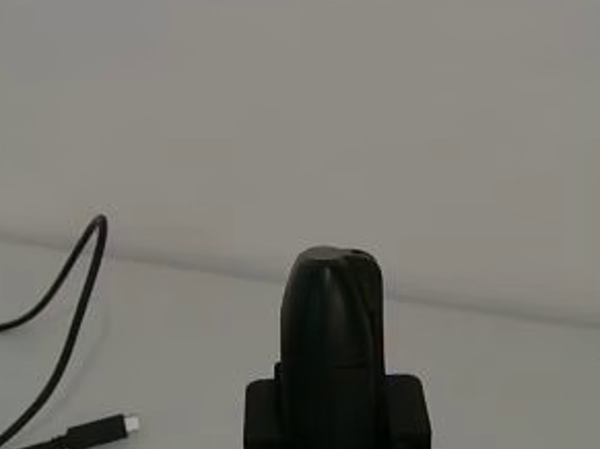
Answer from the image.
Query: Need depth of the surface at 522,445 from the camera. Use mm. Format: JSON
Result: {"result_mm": 403}
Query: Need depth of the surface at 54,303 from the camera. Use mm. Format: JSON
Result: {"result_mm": 526}
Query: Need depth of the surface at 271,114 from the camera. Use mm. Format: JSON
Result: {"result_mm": 560}
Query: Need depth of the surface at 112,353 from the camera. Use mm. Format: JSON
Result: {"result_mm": 474}
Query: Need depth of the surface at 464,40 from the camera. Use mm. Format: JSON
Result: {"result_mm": 511}
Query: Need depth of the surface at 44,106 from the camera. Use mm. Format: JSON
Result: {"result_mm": 600}
